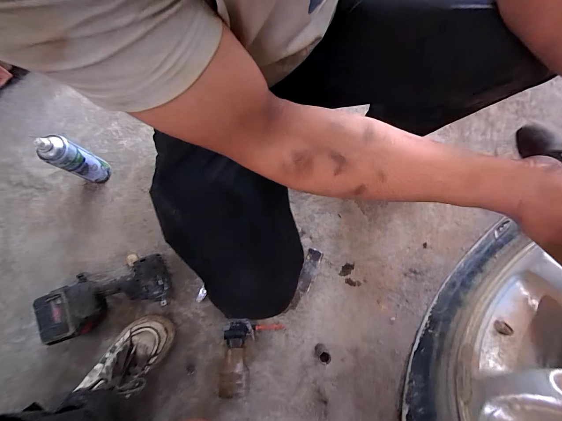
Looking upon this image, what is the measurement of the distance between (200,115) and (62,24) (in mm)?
84

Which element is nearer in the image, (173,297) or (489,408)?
(489,408)

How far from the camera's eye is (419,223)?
0.700 metres

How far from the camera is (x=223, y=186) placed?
0.362m

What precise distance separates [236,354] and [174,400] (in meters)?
0.198

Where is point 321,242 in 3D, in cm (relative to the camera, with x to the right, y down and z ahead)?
(10.8, 8.6, 69.4)

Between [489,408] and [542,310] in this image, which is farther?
[542,310]

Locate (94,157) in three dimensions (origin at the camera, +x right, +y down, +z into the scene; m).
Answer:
(-0.486, -0.137, 0.671)

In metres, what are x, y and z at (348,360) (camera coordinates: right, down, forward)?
(0.171, 0.380, 0.651)

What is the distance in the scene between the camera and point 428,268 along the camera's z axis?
2.229ft

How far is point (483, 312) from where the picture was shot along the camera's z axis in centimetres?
40.9

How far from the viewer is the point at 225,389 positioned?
57.5 centimetres

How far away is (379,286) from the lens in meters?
0.671

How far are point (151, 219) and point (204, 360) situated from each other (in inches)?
15.38

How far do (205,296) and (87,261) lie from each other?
0.343 meters

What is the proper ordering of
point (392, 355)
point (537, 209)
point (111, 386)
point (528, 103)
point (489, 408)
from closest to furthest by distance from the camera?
point (537, 209) → point (489, 408) → point (111, 386) → point (392, 355) → point (528, 103)

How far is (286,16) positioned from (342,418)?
2.647ft

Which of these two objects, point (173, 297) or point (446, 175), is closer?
point (446, 175)

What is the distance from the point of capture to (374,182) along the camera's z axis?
0.787 feet

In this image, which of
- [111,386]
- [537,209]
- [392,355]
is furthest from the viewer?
[392,355]

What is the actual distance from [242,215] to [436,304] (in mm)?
403

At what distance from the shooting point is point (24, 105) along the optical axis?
2.440ft

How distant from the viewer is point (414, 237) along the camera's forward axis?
69.6 centimetres
